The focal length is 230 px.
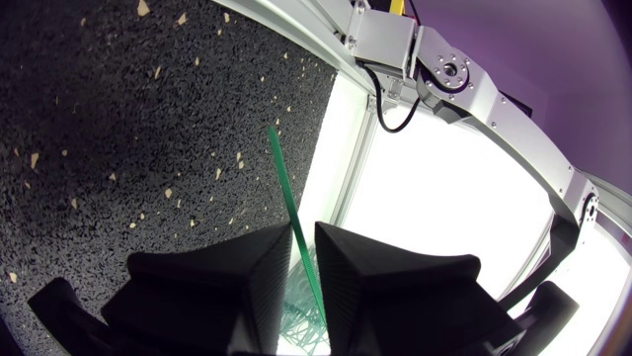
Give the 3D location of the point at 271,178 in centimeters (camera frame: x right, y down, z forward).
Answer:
(-3.3, 1.1, 20.8)

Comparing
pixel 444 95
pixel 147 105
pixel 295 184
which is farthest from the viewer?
pixel 295 184

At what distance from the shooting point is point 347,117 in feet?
1.408

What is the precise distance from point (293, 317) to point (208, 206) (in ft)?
1.234

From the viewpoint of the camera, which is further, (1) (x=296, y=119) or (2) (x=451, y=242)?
(2) (x=451, y=242)

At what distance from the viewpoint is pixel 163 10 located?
0.200 ft

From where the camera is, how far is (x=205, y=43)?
0.090 metres

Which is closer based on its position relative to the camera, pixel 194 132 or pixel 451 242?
pixel 194 132

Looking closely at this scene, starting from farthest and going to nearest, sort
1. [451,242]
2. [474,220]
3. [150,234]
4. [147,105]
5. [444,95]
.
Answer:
[451,242], [474,220], [444,95], [150,234], [147,105]

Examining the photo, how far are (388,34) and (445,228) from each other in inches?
24.46

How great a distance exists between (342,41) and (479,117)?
149 millimetres

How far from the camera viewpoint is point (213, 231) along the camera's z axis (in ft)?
0.503

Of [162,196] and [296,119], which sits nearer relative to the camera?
[162,196]

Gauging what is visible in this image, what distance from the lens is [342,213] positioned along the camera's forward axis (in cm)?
67.5

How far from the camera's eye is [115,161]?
2.73 inches

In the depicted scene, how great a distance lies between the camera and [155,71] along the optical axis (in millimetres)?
73

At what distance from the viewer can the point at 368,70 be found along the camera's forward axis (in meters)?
0.224

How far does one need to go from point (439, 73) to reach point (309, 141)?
16.0 cm

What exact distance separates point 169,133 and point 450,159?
655 mm

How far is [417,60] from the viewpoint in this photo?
180 millimetres

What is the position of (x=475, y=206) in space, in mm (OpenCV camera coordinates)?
(508, 118, 529)

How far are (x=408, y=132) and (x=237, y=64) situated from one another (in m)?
0.570

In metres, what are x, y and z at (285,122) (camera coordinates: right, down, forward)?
(-0.018, -0.039, 0.194)
